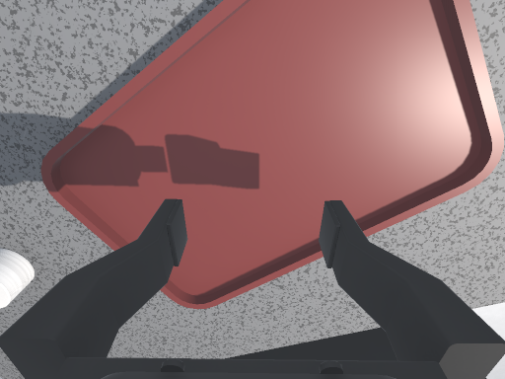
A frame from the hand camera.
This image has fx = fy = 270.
Check whether the tray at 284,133 lies right of the TCP.
Answer:
yes
Identify whether the end effector should move up or down in the wrist image to point at the tray. Reply in plain English.
Answer:
In the picture, up.
gripper has to go left to reach the point at 384,173?
Answer:
no
The point at 491,291: nearer than 40 centimetres to the end effector's fingertips?
Answer:
yes
